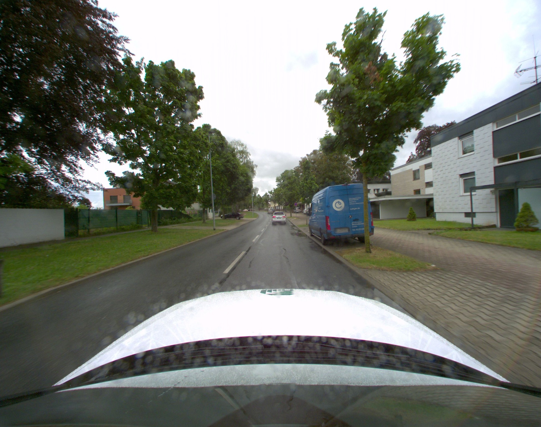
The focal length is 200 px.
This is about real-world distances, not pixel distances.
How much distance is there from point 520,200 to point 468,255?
8468 millimetres

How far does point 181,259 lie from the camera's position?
7.10m

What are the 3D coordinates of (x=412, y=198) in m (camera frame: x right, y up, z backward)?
(16.63, 1.61, -24.30)

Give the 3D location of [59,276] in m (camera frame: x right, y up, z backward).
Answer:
(-5.21, -1.52, -4.90)

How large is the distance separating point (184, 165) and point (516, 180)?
20.0 metres

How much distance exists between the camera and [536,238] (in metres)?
6.85

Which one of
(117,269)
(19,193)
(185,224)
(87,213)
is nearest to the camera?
(117,269)

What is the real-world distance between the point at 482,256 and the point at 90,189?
2068 centimetres

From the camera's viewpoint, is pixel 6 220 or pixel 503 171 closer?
pixel 6 220

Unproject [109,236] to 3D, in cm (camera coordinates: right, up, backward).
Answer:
(-1115, -161, -1372)

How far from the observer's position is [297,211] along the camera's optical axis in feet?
212

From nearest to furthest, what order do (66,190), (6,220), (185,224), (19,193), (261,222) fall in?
(19,193), (6,220), (66,190), (185,224), (261,222)

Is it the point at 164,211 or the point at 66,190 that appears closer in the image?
the point at 66,190

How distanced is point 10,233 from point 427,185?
34.9 metres

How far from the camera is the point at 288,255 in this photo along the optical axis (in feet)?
24.2

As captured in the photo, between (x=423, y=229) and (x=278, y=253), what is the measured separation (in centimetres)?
1033

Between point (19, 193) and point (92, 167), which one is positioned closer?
point (19, 193)

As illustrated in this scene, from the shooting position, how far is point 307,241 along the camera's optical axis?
35.7 ft

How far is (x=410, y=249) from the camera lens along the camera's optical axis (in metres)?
7.16

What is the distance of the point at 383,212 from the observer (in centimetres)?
2441

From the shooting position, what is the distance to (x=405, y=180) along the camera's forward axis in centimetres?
2833

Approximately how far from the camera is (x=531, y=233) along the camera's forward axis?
26.3ft

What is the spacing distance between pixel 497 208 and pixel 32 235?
27.2 metres
